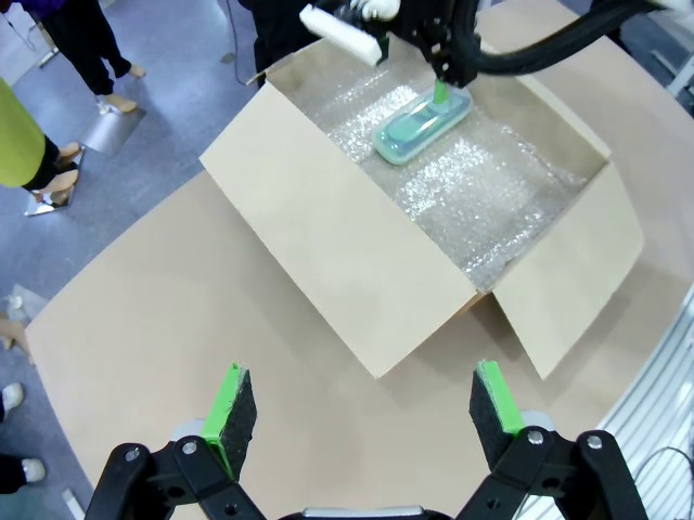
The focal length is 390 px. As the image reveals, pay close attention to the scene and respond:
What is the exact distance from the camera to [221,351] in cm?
43.8

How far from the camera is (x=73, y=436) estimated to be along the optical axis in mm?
403

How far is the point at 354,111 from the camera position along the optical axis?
0.53 meters

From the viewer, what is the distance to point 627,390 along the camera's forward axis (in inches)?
17.02

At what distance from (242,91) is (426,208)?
157.0 centimetres

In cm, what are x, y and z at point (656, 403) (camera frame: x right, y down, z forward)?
(46.0, 20.4, 42.6)

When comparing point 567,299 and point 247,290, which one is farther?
point 247,290

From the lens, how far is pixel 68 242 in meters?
1.51

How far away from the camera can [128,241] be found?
486 millimetres

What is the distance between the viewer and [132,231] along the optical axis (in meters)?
0.49

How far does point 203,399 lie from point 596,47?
3.032 feet

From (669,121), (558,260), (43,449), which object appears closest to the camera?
(558,260)

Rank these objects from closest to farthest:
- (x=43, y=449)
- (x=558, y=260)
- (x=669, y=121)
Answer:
1. (x=558, y=260)
2. (x=669, y=121)
3. (x=43, y=449)

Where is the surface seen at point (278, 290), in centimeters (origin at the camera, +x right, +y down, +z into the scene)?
(-8.1, 2.9, 45.8)

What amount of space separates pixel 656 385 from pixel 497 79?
501 millimetres

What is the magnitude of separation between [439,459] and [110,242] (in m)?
1.61

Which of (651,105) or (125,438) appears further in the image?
(651,105)

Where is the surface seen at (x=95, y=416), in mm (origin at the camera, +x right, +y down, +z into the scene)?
(-327, 196, 412)

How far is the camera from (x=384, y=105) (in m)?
0.53

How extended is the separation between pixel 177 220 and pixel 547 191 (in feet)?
1.64

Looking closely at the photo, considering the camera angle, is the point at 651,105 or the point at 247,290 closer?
the point at 247,290

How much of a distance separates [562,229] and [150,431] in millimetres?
522

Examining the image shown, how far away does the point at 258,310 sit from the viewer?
0.45 meters
